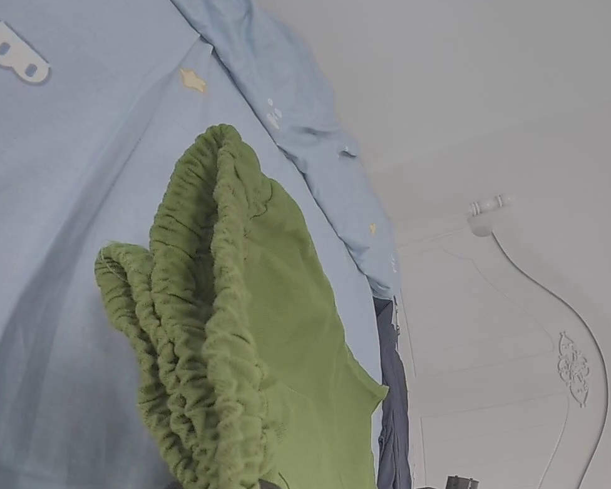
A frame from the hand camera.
### Give me the depth of point x=142, y=81. In cm, please. Round it.
22 cm

### Tell me the distance from the camera to point x=487, y=297. In cm, please. Round it.
111 cm

### For this image, determine the depth of point x=53, y=220. In cm, please. Round it.
11 cm

### Looking at this photo, would you say point x=11, y=218 is nearer to the camera than point x=181, y=76? Yes or no?
Yes

